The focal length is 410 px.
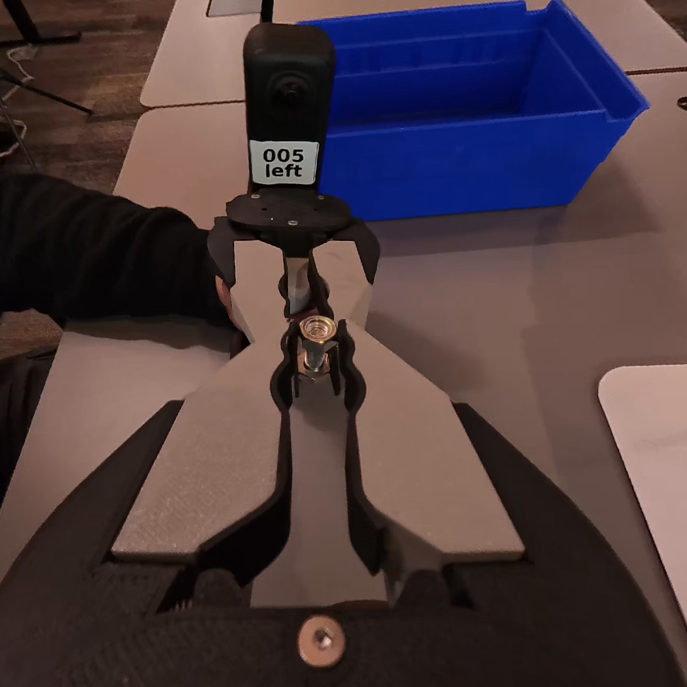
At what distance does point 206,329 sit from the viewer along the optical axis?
36.1 centimetres

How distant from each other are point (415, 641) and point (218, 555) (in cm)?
3.2

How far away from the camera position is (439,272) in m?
0.393

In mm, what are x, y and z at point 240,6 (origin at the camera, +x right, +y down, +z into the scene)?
(-182, -581, 724)

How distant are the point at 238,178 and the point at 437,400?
453 millimetres

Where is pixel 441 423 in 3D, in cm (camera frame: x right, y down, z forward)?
(2.1, 1.8, 9.0)

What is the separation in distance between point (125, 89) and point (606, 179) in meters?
2.394

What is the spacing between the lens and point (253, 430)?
3.33 inches

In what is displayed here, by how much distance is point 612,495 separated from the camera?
28.2cm

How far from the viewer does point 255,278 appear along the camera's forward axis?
19.2 centimetres

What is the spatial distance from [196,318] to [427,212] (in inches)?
9.93

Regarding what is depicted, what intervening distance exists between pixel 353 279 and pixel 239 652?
0.169m

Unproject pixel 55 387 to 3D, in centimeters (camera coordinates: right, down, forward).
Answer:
(-24.4, 3.8, 32.6)

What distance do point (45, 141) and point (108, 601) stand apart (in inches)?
95.60

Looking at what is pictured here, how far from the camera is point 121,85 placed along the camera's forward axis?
6.867 feet

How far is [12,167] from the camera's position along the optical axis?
1719 millimetres

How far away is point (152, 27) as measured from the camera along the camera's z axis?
8.011 feet

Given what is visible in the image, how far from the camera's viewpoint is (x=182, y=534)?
0.206ft
